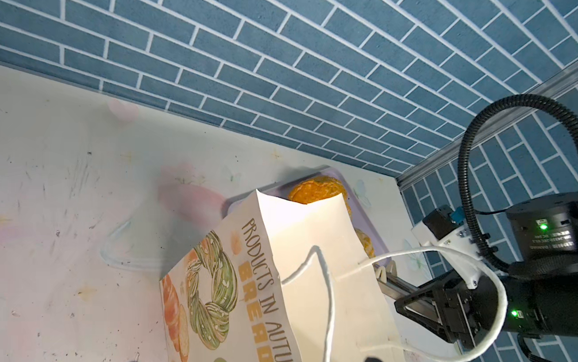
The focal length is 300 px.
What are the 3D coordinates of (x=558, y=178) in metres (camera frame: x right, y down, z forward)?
(0.623, -0.003, 0.782)

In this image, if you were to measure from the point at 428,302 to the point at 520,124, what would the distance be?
70.3 centimetres

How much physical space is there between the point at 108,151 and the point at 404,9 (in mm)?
562

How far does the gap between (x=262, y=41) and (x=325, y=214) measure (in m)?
0.383

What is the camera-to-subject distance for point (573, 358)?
0.693 meters

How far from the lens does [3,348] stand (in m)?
0.285

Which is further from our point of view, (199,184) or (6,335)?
(199,184)

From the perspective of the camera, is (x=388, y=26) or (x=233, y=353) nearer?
(x=233, y=353)

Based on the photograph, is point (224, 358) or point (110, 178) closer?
point (224, 358)

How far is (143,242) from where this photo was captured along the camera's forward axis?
1.421 ft

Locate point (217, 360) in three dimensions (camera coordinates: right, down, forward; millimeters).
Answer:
(-69, 162, 271)

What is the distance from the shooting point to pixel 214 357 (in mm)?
275

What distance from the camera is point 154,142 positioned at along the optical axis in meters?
0.532

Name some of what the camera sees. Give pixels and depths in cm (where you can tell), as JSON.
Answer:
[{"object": "lilac tray", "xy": [267, 189]}, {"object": "paper bag", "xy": [301, 241], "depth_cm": 27.9}, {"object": "orange bread", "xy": [316, 192]}]

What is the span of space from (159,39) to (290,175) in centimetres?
38.4

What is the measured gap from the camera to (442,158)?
3.185 ft

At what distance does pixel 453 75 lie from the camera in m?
0.727

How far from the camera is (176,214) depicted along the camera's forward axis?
0.490 m
